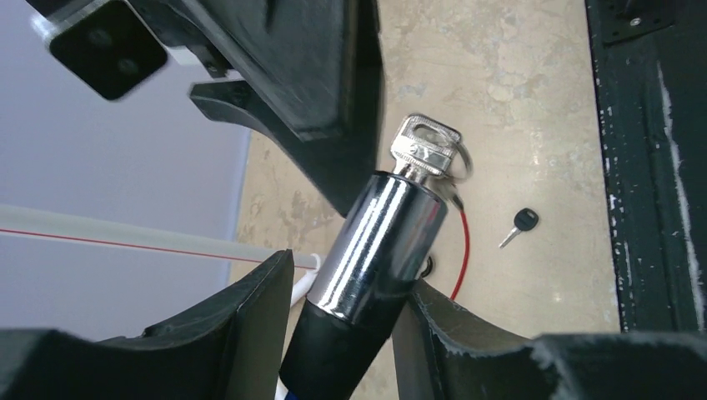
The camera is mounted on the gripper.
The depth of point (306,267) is 22.3 inches.
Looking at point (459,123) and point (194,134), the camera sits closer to point (459,123).
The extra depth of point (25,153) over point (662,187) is 6.6 inches.
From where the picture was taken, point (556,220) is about 17.5 inches away.
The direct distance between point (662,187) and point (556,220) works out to 4.3 inches.
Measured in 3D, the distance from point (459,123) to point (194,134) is 22.6 inches.
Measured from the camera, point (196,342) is 2.5 inches away.
